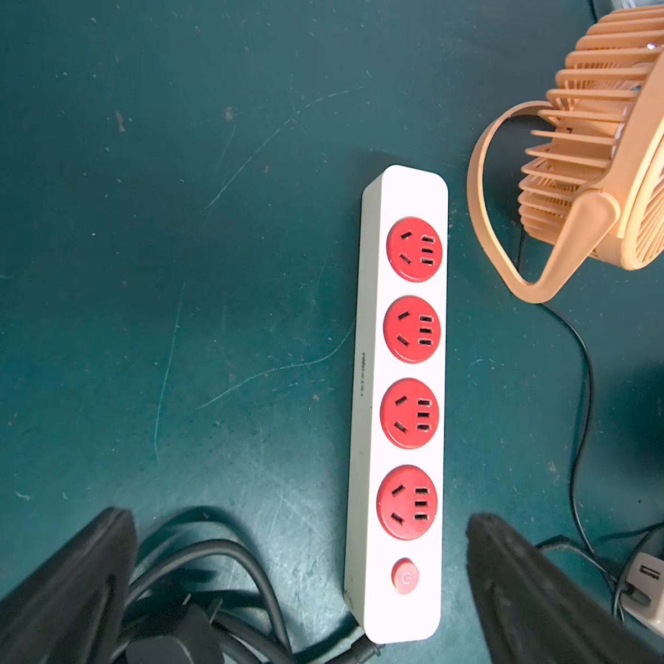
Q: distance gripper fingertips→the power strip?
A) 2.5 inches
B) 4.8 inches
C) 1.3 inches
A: B) 4.8 inches
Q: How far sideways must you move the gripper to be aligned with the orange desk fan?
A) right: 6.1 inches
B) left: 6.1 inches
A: A) right: 6.1 inches
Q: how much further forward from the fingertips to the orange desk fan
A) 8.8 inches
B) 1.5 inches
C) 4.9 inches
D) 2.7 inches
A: C) 4.9 inches
